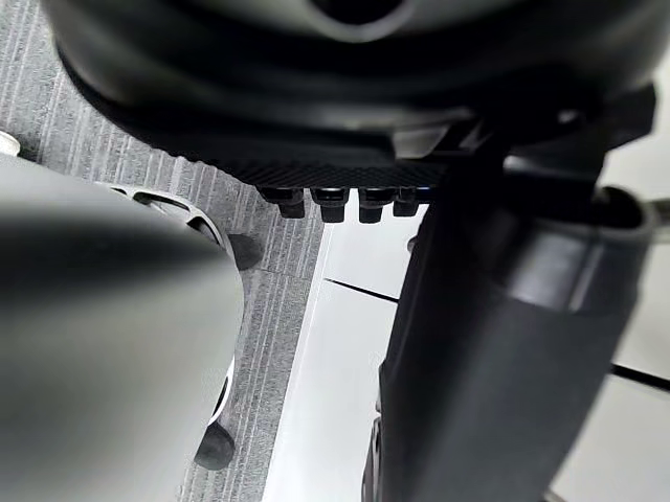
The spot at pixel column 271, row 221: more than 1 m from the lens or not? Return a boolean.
false
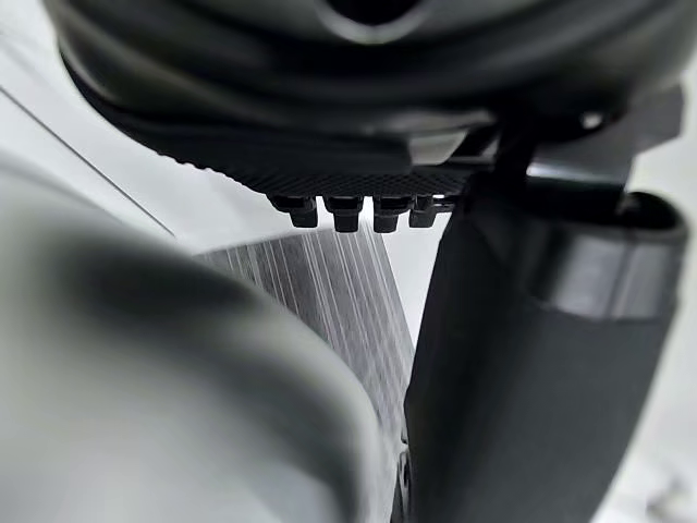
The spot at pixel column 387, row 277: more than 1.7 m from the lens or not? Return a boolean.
false
